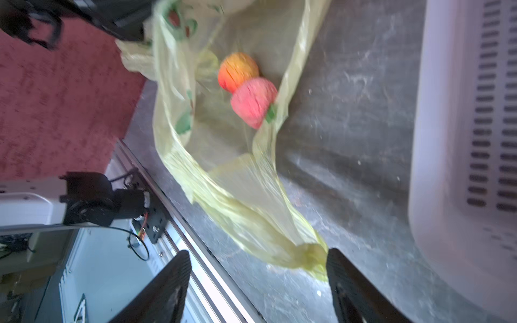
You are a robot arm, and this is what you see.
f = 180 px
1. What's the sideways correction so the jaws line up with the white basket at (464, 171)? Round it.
right by 0.19 m
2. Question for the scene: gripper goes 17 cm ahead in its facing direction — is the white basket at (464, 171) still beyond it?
nope
